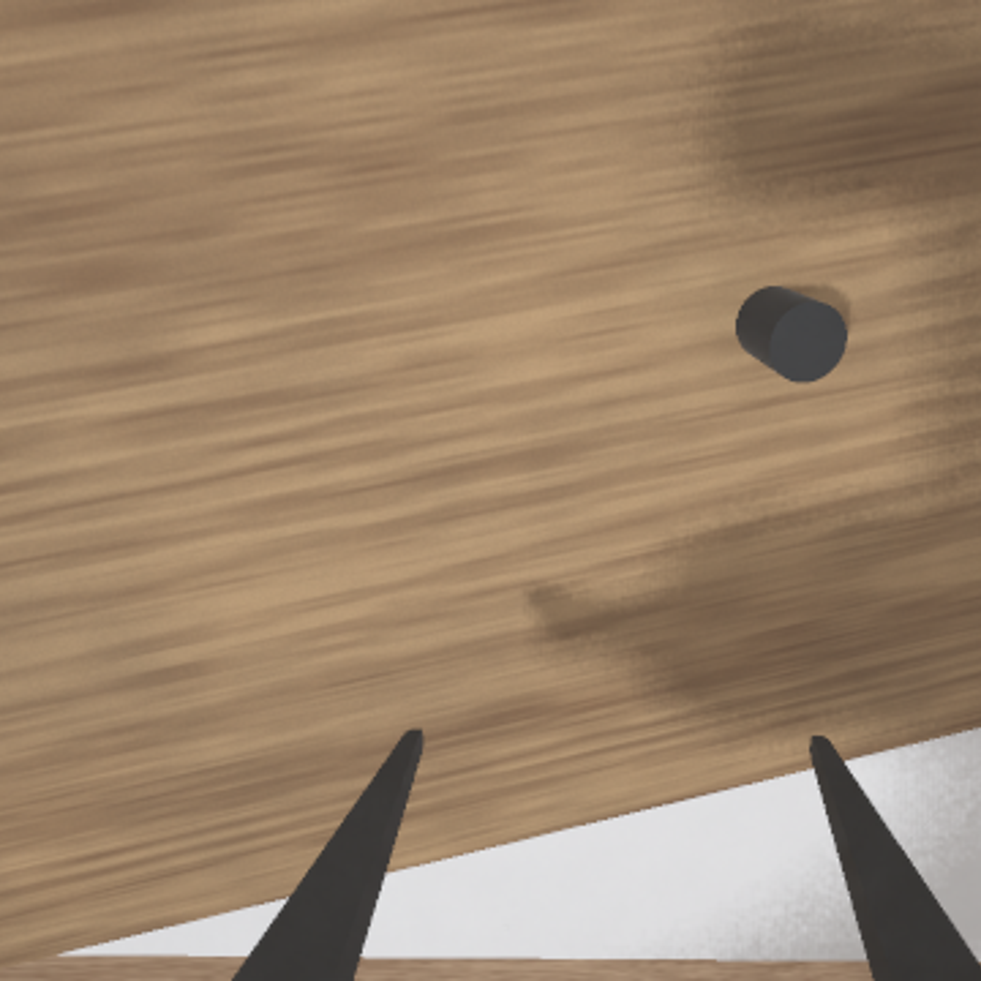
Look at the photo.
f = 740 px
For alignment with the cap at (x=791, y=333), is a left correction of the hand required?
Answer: nope
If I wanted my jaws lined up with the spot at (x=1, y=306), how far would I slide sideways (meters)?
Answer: left 0.113 meters
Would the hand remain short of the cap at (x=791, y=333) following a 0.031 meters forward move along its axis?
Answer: yep
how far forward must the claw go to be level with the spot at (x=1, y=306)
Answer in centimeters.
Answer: about 3.7 centimeters
